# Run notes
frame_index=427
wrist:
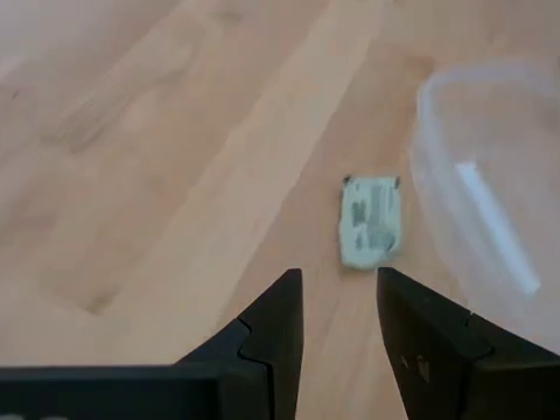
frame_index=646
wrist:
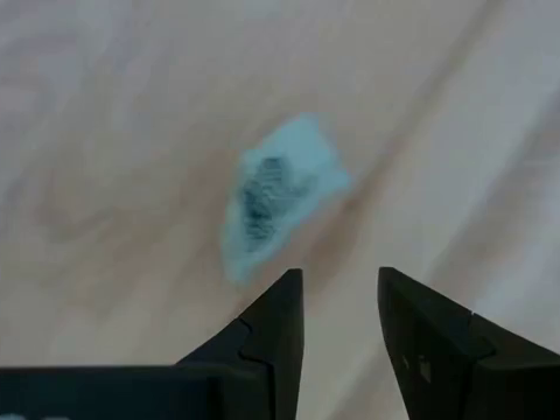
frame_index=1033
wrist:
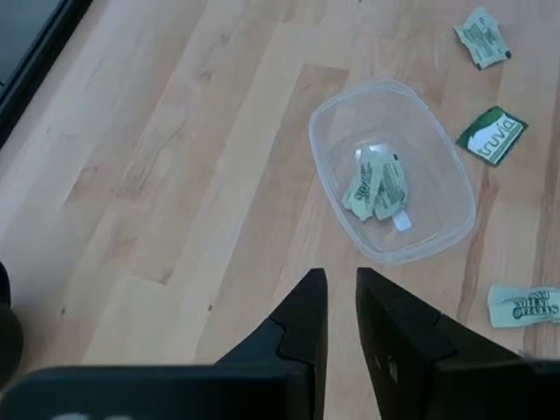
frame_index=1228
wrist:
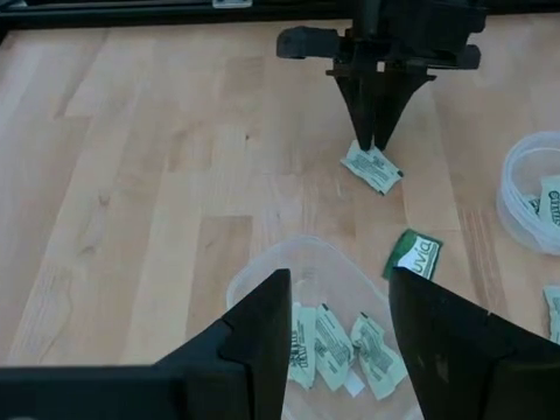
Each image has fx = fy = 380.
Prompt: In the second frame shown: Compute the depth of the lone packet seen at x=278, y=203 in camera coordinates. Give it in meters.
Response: 0.137 m

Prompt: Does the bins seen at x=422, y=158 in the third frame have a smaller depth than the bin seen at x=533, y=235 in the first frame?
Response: no

